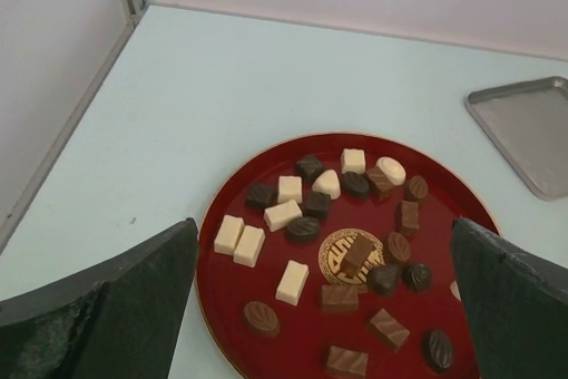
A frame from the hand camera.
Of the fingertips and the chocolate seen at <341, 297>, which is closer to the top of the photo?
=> the fingertips
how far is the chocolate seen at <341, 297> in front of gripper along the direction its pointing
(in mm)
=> 85
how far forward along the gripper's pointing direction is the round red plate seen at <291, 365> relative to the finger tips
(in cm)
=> 3.0
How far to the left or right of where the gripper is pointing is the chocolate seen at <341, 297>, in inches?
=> 0.6 right
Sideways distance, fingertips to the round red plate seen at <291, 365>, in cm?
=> 2.9 left
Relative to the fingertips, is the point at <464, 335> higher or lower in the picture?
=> lower
